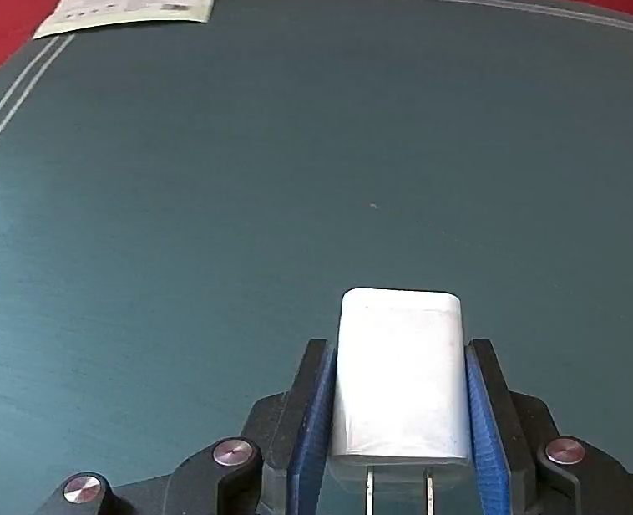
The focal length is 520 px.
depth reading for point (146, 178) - 22.9 cm
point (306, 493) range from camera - 8.0 cm
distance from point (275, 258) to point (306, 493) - 12.6 cm
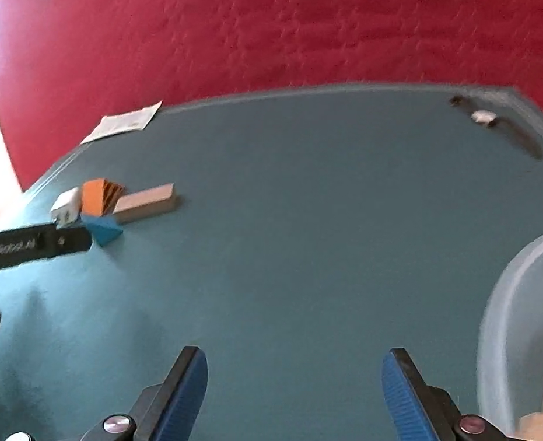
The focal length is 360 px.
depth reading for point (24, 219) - 39.6 cm
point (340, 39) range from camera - 53.4 cm
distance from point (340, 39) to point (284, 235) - 42.4 cm
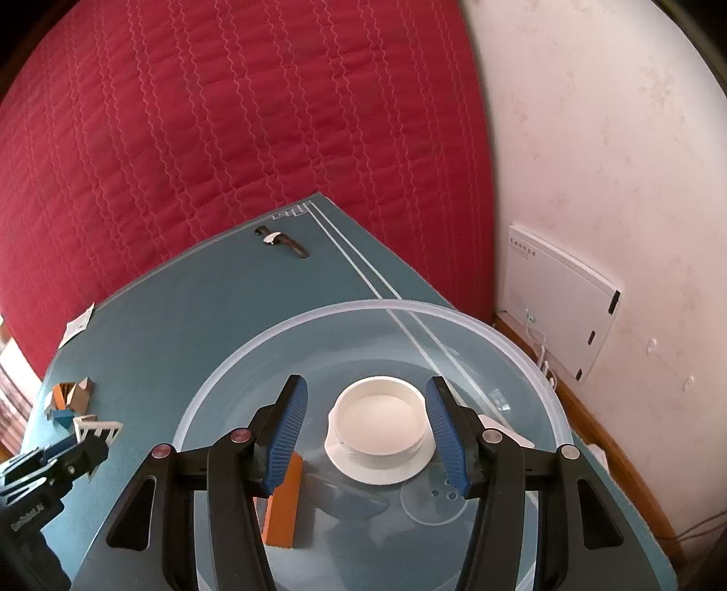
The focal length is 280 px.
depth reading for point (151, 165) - 40.1 cm
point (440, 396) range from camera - 10.3 cm
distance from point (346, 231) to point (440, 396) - 32.1 cm
